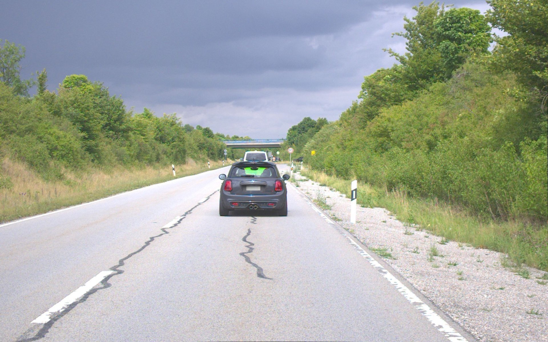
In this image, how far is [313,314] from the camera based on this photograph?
9511mm

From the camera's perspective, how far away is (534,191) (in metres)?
20.1

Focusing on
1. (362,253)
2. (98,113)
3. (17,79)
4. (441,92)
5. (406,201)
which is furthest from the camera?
(98,113)

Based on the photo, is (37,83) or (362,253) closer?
(362,253)

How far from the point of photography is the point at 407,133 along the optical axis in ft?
144

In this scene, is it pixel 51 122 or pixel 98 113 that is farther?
pixel 98 113

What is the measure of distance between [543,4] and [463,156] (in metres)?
6.99

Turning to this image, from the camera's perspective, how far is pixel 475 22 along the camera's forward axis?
160ft

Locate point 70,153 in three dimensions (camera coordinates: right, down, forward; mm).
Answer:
(-11011, -758, 53386)

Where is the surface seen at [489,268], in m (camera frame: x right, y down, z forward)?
(3.36, 1.55, 15.13)

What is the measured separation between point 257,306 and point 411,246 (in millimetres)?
8427

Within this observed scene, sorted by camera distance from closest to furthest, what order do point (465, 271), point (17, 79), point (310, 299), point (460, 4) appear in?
point (310, 299) < point (465, 271) < point (17, 79) < point (460, 4)

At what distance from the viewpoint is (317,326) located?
8886 mm

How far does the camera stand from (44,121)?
53.7m

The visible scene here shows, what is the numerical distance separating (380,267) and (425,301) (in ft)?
10.6

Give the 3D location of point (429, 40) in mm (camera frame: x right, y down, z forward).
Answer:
(9441, -7612, 58774)

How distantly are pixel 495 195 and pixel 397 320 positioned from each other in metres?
14.7

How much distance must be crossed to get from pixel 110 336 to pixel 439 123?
36095 mm

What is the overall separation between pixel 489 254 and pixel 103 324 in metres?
10.7

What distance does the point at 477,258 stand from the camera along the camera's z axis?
17305 mm

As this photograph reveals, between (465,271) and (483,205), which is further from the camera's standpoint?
(483,205)

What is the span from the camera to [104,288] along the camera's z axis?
11339 mm

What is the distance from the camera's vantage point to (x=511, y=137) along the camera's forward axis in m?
27.6
